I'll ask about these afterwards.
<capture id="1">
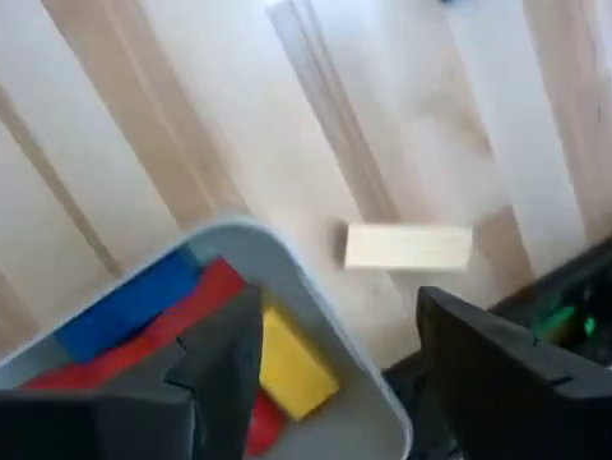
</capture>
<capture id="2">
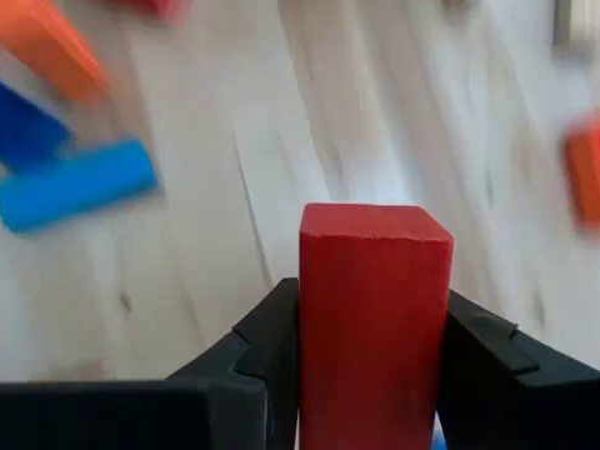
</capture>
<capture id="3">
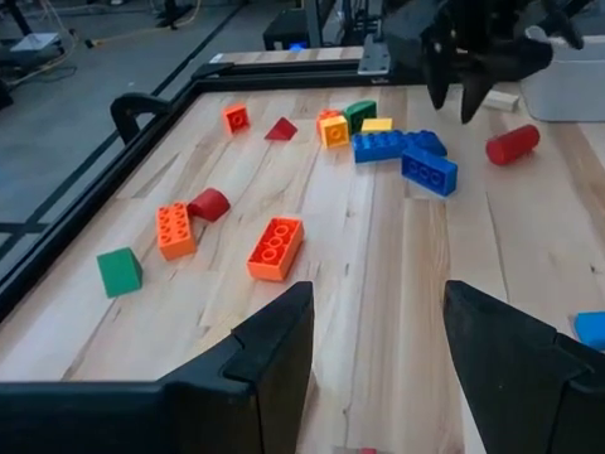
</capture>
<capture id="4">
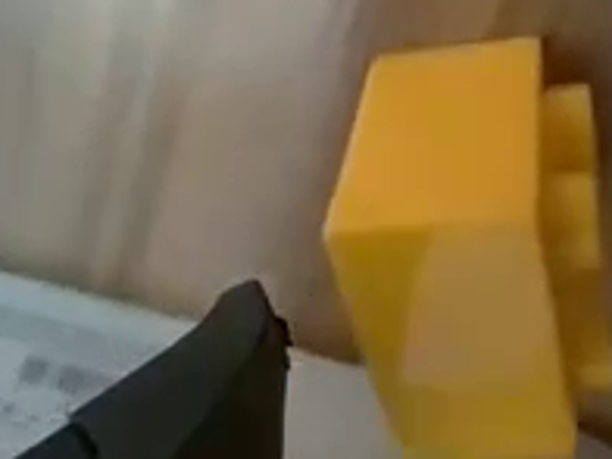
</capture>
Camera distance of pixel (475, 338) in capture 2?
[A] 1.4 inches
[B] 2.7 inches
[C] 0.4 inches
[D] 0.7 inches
[B]
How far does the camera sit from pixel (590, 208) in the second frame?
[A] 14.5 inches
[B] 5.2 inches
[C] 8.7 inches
[C]
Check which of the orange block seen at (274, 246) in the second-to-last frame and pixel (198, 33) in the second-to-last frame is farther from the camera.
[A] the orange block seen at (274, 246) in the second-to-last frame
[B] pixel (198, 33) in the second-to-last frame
[B]
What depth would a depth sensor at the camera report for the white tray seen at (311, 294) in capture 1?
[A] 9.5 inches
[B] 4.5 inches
[A]
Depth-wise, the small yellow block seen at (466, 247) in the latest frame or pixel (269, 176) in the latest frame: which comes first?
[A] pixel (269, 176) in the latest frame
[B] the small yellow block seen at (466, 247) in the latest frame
[B]
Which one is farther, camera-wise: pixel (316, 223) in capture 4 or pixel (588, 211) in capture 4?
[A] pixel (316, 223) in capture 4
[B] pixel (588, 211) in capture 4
[A]
